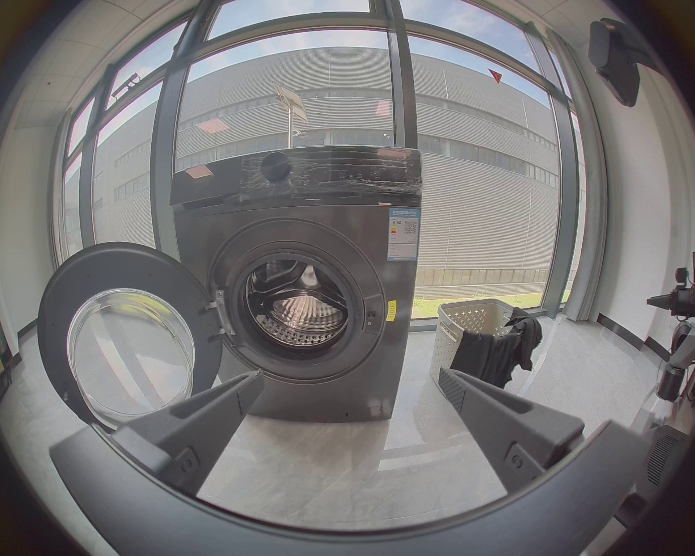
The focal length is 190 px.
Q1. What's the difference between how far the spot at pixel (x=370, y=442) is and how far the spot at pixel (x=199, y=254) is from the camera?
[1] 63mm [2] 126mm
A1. 2

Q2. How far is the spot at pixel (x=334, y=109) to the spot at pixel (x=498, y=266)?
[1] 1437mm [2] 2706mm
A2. 1

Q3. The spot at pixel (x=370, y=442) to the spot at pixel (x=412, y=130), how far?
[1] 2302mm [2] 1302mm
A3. 2

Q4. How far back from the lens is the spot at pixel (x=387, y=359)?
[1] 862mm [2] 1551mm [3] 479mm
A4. 3

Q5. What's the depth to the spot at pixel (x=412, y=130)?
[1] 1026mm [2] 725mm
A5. 2

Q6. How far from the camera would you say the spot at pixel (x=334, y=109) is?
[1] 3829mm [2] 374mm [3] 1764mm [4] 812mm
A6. 4

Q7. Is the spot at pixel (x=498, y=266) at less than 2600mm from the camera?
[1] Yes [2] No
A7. 1

